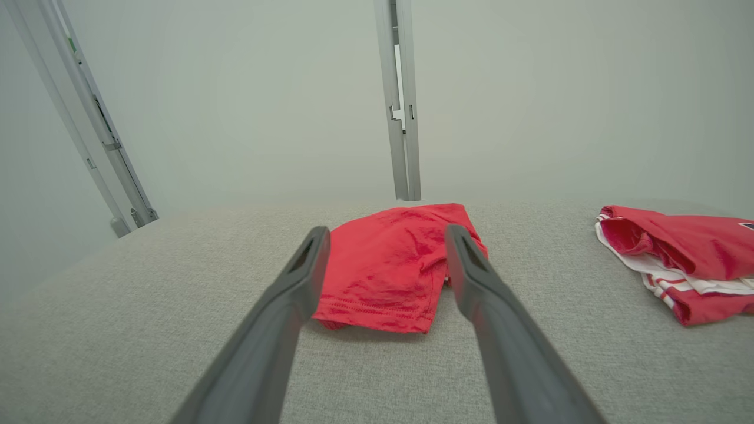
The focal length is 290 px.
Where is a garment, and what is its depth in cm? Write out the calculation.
Position in the image: (389, 268)
Edges: (397, 333), (404, 207)
Span in the image = sqrt((404 - 397)**2 + (333 - 207)**2) = 126 px
True span ~ 12.4 cm
Depth = focal length * true span / span in the image = 290 * 12.4 / 126 = 28.5 cm
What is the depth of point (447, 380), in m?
0.219
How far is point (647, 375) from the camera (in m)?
0.200
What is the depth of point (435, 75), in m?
0.692
